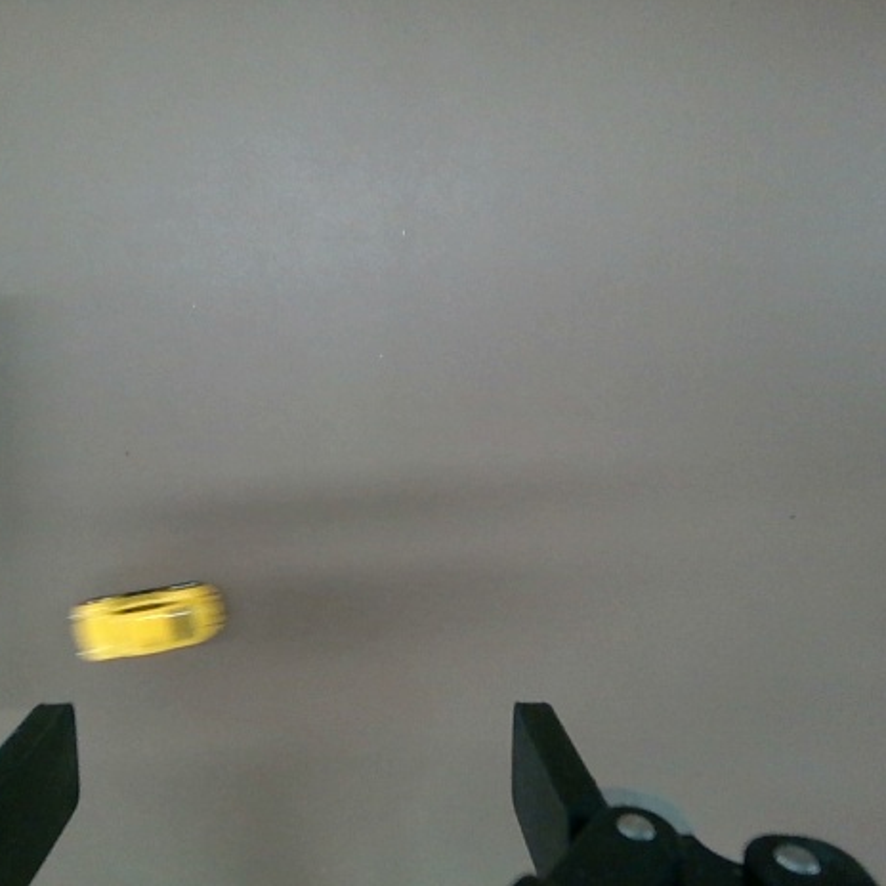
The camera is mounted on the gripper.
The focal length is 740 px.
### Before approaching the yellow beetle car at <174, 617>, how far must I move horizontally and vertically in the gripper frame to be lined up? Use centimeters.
left 12.0 cm and down 11.2 cm

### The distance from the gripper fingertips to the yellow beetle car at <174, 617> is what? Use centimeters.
42.6 cm

